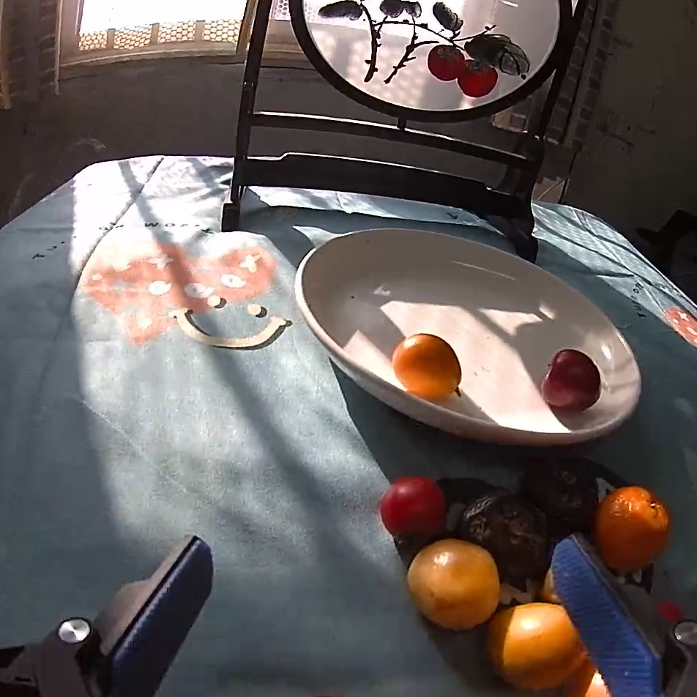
[request] To crop this photo so the small orange near column 630, row 528 is cut out but the red fruit near column 415, row 502 stays in, which side should be trimmed: left or right? Answer in JSON.
[reply] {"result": "right"}
[request] If the gripper drifted off the red fruit near column 415, row 502 and ended up over the small orange near column 630, row 528, which way did it drift, right or left? Answer in JSON.
[reply] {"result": "right"}
